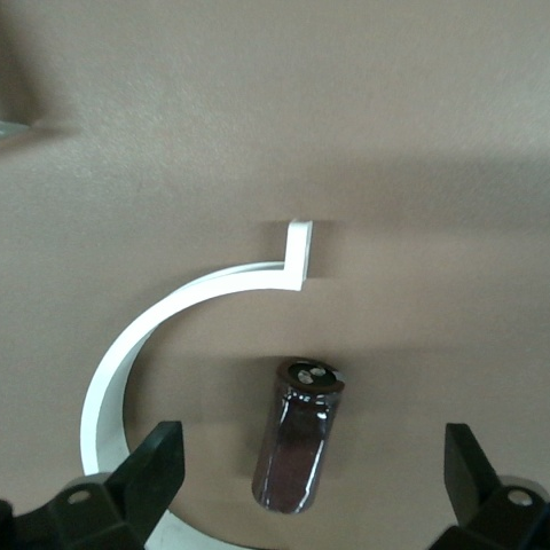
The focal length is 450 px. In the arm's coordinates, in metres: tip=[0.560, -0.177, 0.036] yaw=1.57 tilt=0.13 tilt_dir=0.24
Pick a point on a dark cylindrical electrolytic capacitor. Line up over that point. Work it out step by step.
Dark cylindrical electrolytic capacitor: pixel (308, 386)
Spot straight below the gripper: (314, 423)
Offset right in the picture ≈ -0.002 m
Offset up in the picture ≈ 0.016 m
Picture right, in the arm's axes = (cos(yaw), sin(yaw)) = (cos(1.57), sin(1.57)) = (0.001, 1.000)
Picture up, in the arm's axes = (-sin(yaw), cos(yaw)) = (-1.000, 0.001)
Move = offset right × picture right + offset up × picture up = -0.002 × (0.001, 1.000) + 0.016 × (-1.000, 0.001) = (-0.016, -0.002) m
Target = tip + move = (0.560, -0.177) + (-0.016, -0.002) = (0.544, -0.179) m
Distance to move = √((-0.016)² + (-0.002)²) = 0.016 m
Lined up already (within 0.02 m)? 0.016 < 0.02, so yes
